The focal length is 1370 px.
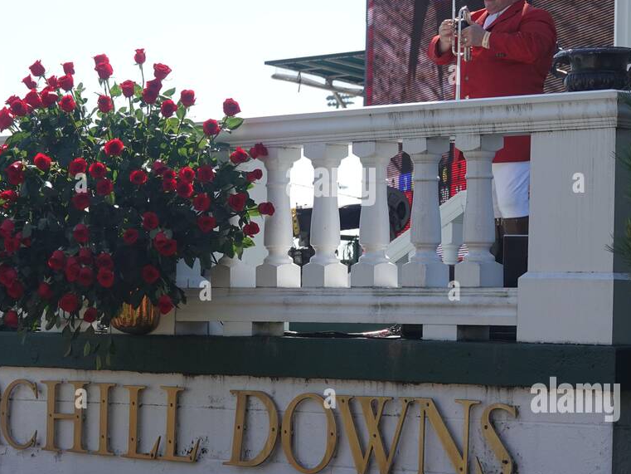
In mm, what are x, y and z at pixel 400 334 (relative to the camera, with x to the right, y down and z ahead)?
(385, 441, 6216)

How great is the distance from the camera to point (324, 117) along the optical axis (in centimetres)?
600

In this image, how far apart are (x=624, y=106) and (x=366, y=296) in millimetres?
1358

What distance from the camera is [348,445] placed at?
575cm

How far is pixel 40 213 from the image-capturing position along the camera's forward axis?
5970 mm

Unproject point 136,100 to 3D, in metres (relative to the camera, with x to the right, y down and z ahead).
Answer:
(-0.81, -0.62, 6.22)

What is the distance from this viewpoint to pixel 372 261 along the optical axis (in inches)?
231

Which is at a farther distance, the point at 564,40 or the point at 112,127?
the point at 564,40

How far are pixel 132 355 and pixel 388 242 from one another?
53.8 inches

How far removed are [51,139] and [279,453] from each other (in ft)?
5.64

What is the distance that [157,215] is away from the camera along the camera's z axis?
19.4 ft

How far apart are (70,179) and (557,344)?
2.22 metres

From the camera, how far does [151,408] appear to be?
21.0 feet

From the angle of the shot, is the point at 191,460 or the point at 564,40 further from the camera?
the point at 564,40

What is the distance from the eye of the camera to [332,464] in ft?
19.0

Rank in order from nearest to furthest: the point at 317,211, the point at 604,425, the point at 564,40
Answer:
the point at 604,425 → the point at 317,211 → the point at 564,40

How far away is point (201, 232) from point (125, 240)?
0.34 meters

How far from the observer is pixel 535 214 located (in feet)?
17.8

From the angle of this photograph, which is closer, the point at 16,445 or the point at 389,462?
the point at 389,462

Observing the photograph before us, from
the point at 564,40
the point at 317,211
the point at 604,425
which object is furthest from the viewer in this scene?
the point at 564,40

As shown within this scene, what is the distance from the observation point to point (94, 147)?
242 inches

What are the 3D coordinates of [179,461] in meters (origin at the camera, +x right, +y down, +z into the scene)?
(-0.62, 1.02, 6.23)

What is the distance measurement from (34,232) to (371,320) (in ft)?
4.93
